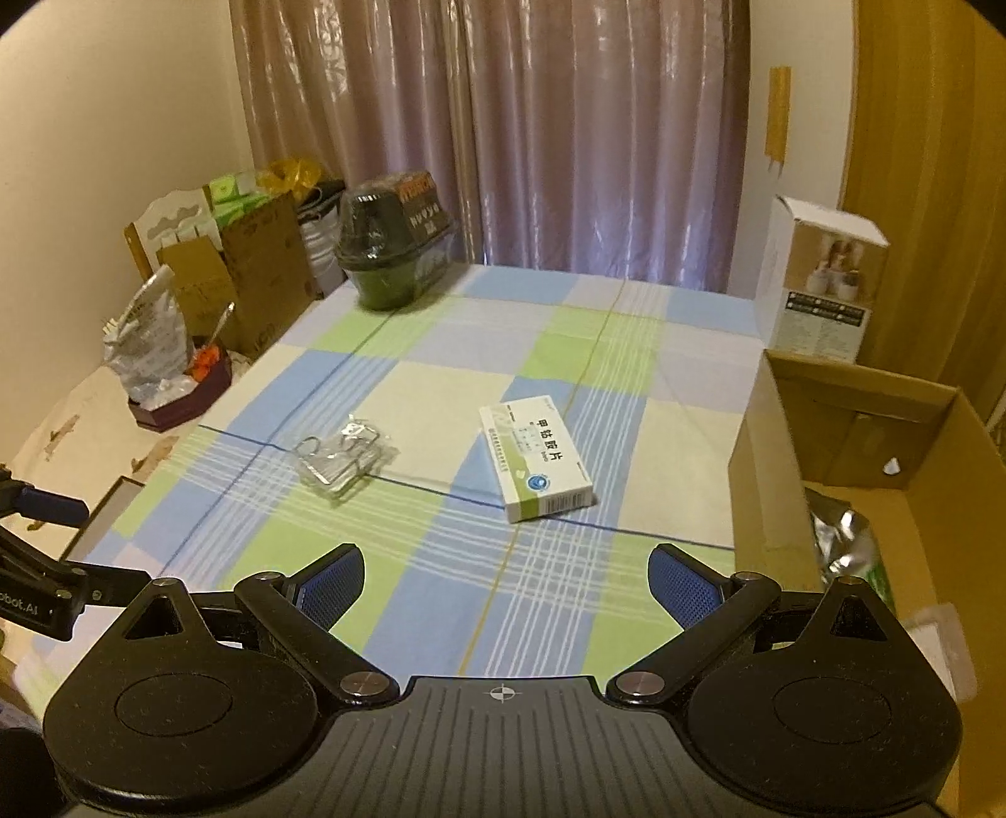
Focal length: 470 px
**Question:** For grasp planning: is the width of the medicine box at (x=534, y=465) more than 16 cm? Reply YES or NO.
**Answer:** NO

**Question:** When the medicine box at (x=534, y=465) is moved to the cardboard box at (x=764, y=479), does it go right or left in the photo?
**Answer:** right

